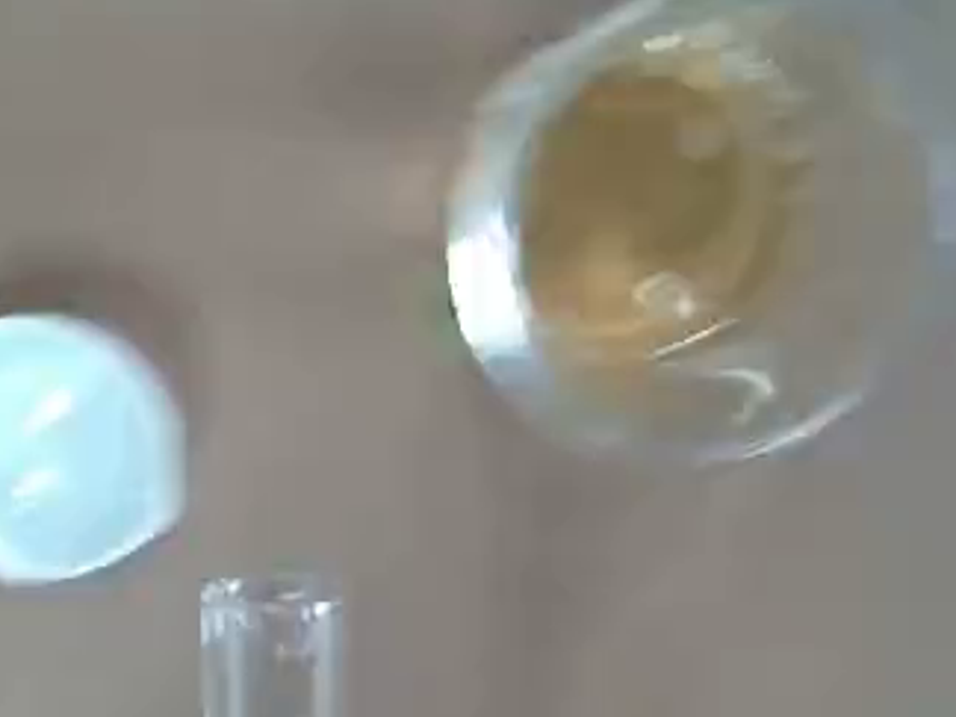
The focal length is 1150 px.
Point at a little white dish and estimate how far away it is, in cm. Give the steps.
Pixel: (33, 447)
Edge pixels: (33, 314), (33, 582)
Size in the image = 582 − 314 = 268 px
Real size ≈ 6.8 cm
Distance = focal length × real size ÷ size in the image = 1150 × 6.8 ÷ 268 = 29.2 cm
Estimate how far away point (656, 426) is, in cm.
20.0
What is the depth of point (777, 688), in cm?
32.5
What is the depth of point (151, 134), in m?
0.274
